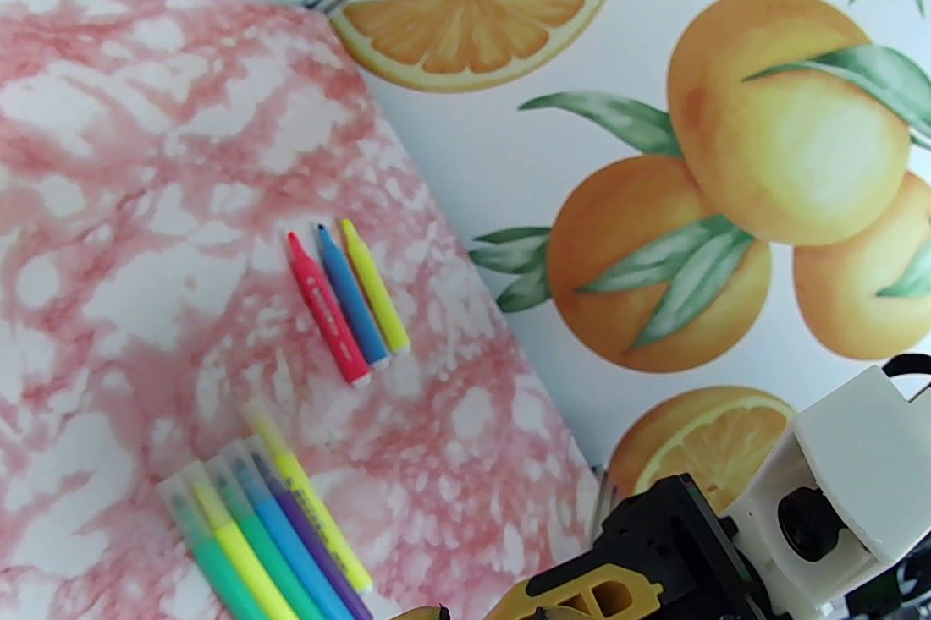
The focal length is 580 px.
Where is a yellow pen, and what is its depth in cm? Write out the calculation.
Pixel: (359, 255)
Opposite edges: (344, 220), (403, 352)
Size in pixels = √((403 − 344)² + (352 − 220)²) = 145 px
Real size ≈ 11.9 cm
Depth = focal length × real size ÷ size in pixels = 580 × 11.9 ÷ 145 = 47.6 cm
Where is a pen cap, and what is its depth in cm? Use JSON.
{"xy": [175, 492], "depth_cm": 23.7}
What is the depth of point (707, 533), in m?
0.16
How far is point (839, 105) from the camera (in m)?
0.50
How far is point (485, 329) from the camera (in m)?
0.62
